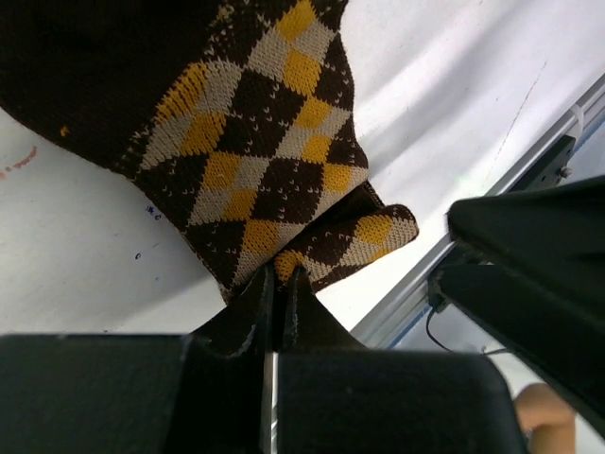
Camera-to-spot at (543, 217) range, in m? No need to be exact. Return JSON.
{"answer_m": 0.11}
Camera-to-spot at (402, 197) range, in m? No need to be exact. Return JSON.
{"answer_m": 0.21}
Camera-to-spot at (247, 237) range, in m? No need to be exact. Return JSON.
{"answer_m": 0.12}
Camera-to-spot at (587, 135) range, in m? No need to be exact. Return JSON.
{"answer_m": 0.40}
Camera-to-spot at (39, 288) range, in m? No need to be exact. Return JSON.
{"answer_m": 0.10}
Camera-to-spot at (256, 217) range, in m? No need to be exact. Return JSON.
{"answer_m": 0.12}
